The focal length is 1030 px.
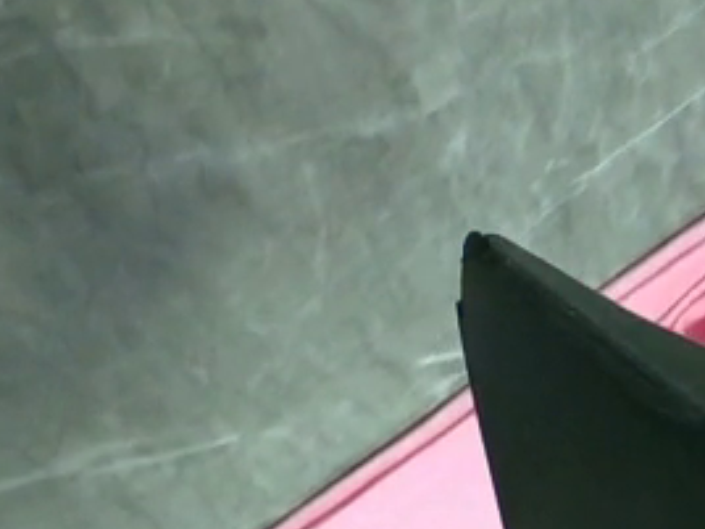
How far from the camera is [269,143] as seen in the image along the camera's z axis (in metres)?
0.21

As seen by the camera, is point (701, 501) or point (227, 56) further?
point (227, 56)

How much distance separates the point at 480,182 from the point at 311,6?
0.07 meters

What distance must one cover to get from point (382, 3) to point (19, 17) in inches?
2.99

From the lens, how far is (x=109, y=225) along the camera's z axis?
19.6cm

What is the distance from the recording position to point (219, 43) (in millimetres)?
192

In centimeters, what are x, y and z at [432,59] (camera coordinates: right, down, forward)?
(1.7, -4.4, 22.2)

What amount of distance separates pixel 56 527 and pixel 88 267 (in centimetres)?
6.1

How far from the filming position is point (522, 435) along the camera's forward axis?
12.8 cm

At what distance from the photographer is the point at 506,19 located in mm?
229

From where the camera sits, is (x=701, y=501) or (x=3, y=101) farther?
(x=3, y=101)

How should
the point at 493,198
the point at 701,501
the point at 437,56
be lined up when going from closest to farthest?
the point at 701,501, the point at 437,56, the point at 493,198

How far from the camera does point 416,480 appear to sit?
27.5cm

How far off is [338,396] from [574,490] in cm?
14.0

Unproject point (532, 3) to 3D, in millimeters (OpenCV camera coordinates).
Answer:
(40, -58, 231)

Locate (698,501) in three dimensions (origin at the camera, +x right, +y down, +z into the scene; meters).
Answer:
(0.026, 0.018, 0.085)

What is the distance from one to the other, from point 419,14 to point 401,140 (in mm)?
28

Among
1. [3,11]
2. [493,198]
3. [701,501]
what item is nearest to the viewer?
[701,501]

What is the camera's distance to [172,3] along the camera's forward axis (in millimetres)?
183

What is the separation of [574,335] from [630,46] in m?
0.16

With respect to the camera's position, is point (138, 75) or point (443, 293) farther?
point (443, 293)

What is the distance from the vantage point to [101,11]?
0.18m

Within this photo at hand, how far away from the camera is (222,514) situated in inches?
9.64
